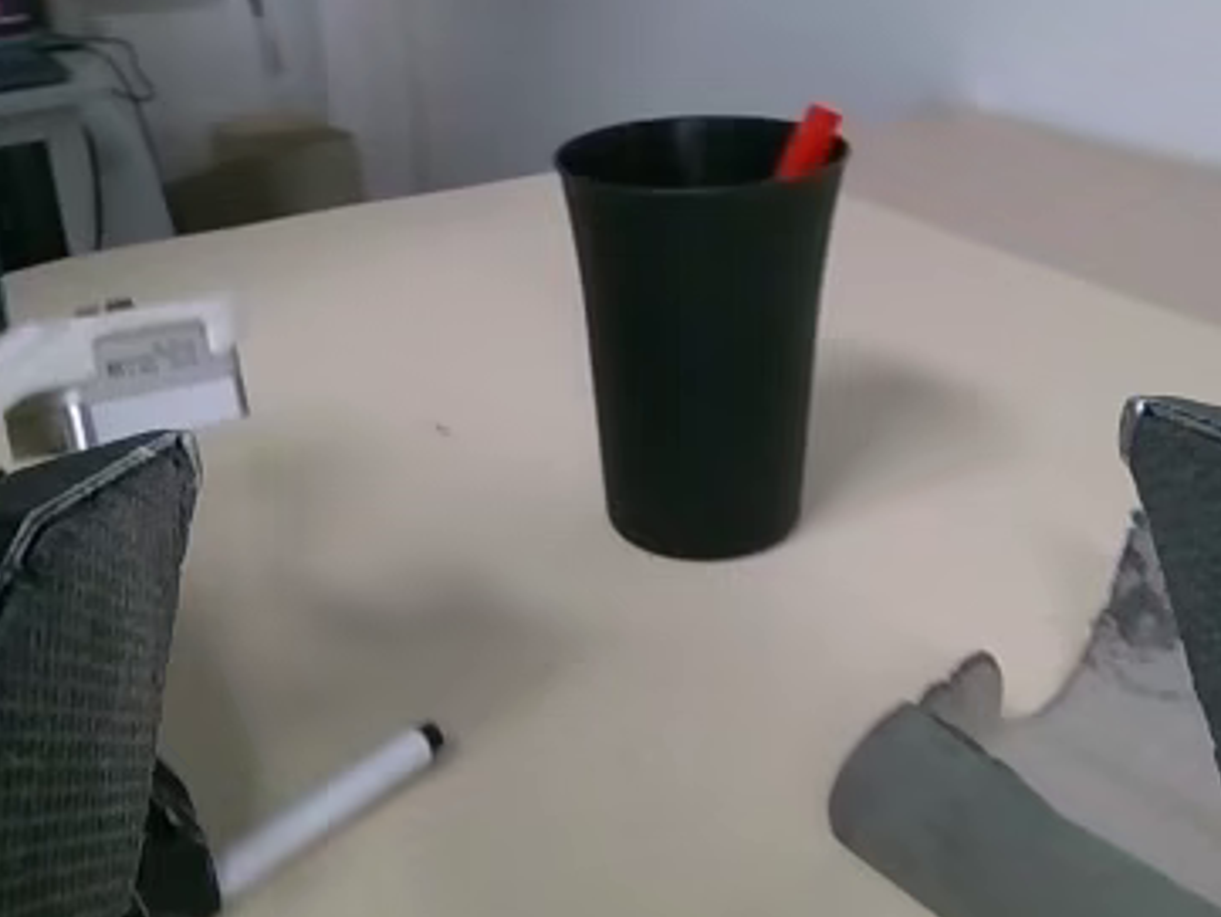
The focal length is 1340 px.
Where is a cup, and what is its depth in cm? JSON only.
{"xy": [735, 373], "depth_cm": 36.8}
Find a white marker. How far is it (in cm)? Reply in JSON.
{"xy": [377, 779], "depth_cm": 30.7}
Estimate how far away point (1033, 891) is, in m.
0.250
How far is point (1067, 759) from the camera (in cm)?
29.6
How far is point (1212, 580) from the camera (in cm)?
8.9
